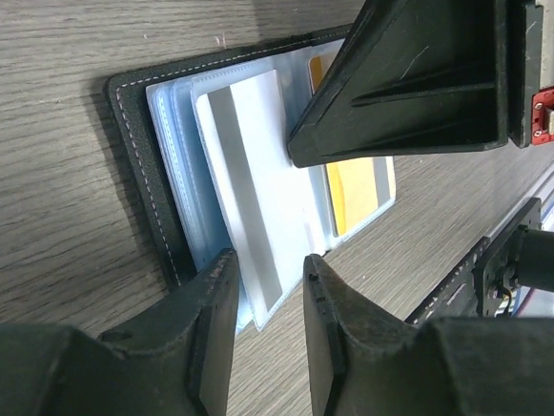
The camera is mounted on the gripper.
Q1. Can you tell how far pixel x=243, y=174 is from the camera in inches?
A1. 5.9 inches

Q2. Can you tell how far pixel x=171, y=57 is from the camera in inches?
A2. 5.4 inches

Q3. Can you tell how far pixel x=56, y=299 is from the camera in inches?
A3. 4.7 inches

Q4. Can you tell how far pixel x=391, y=278 is from the camera in inches?
A4. 10.6 inches

